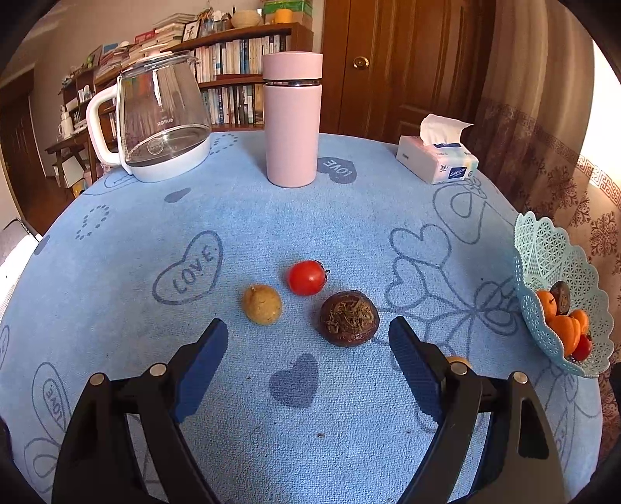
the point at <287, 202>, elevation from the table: 0 millimetres
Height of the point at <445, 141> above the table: 55 millimetres
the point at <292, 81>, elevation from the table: 124 millimetres
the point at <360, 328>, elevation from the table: 17 millimetres
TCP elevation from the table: 31 millimetres
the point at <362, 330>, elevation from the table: 16 millimetres
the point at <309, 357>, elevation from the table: 0 millimetres
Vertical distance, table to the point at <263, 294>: 21 millimetres
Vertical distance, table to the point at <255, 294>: 21 millimetres
